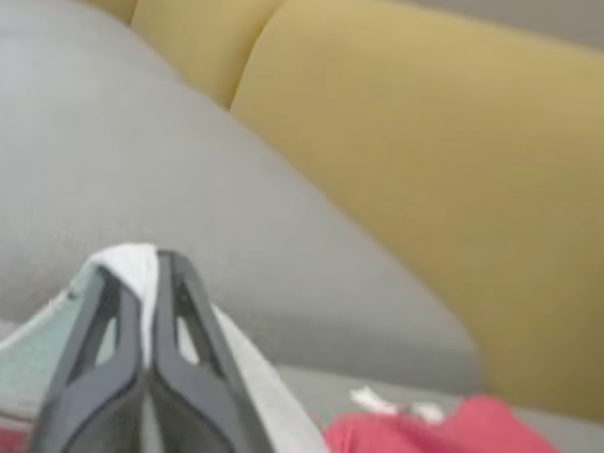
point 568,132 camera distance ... 87.7 centimeters.
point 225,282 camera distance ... 65.6 centimeters.
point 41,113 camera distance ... 89.4 centimeters.
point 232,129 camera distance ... 131.2 centimeters.
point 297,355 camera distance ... 67.8 centimeters.
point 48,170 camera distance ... 70.1 centimeters.
